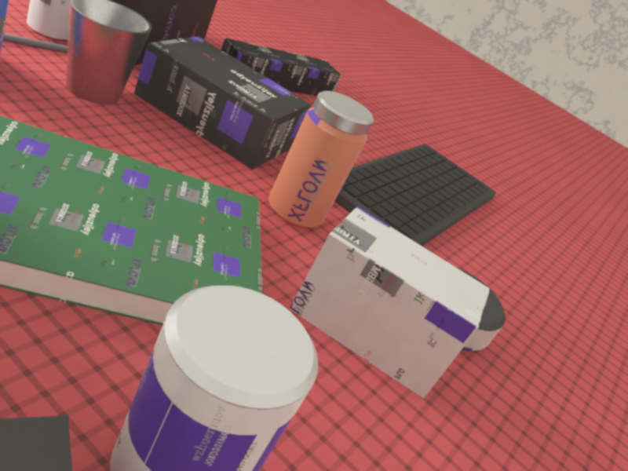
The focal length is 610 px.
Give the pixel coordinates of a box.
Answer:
[391,301]

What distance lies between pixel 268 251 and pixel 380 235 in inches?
4.42

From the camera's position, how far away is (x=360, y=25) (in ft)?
4.775

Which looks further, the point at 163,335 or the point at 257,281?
the point at 257,281

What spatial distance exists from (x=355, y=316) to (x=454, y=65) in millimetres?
1235

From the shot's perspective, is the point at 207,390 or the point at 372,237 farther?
the point at 372,237

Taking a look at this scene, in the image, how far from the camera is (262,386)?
0.837 ft

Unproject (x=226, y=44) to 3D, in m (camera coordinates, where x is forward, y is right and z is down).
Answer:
(0.822, -0.119, -0.260)

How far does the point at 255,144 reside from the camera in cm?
63.2

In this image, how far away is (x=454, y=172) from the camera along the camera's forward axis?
0.852 m

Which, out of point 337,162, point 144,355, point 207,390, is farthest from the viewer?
point 337,162

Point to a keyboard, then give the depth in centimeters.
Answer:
(414, 192), 73.4 centimeters

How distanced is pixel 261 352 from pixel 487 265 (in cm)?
48.1

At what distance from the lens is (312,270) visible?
1.513ft

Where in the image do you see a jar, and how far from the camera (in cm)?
(320, 159), 54.5 cm

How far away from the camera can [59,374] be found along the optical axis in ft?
1.146

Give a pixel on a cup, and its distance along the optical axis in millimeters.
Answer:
[103, 49], 579 millimeters

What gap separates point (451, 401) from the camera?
1.564ft

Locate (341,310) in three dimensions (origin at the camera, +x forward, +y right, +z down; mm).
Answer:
(465, 21, 58)

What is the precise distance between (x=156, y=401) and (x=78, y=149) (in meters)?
0.301

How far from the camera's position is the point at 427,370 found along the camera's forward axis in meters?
0.454
